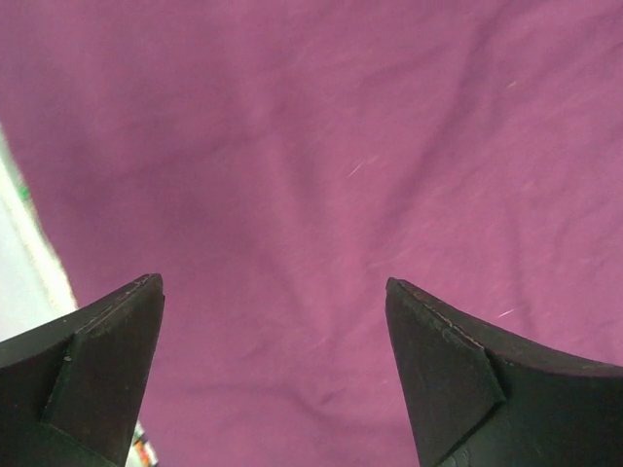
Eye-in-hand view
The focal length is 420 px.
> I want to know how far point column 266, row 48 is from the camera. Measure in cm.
The depth is 23.0 centimetres.
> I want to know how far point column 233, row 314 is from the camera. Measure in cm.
The depth is 27.2 centimetres.
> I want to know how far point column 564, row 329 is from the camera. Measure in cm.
The depth is 27.7 centimetres.
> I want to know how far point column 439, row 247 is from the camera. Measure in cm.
The depth is 26.2 centimetres.
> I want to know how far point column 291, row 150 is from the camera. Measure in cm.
The depth is 24.5 centimetres.
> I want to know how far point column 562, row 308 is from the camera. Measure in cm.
The depth is 27.3 centimetres.
